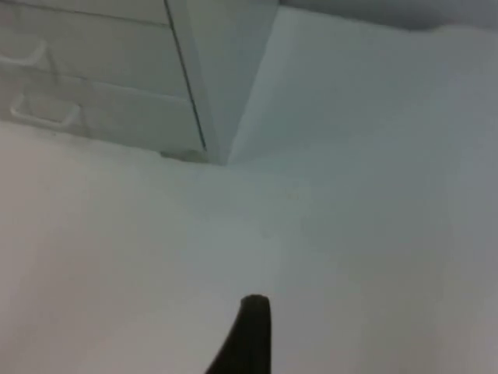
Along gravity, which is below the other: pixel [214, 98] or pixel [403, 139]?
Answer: It's pixel [403, 139].
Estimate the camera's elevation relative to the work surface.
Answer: It's 0.406m up.
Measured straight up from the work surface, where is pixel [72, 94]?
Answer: It's 0.074m up.
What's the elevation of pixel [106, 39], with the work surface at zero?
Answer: Its height is 0.151m.
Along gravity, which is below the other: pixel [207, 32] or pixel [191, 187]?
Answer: Pixel [191, 187] is lower.
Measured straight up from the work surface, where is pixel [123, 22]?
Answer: Its height is 0.171m.
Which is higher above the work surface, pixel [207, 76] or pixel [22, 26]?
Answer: It's pixel [22, 26].
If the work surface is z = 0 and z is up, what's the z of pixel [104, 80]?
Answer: Its height is 0.101m.
